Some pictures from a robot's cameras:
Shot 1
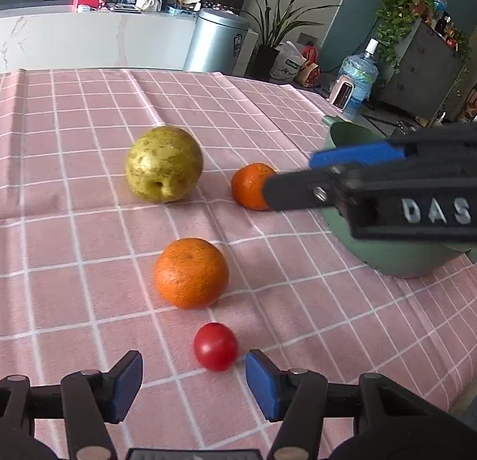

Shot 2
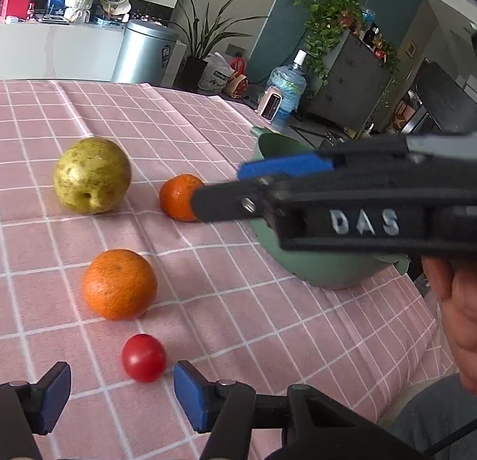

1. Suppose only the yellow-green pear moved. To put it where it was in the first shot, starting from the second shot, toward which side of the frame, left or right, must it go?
Right.
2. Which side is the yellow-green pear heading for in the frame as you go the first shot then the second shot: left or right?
Left.
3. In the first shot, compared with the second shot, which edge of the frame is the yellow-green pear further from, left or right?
Left.
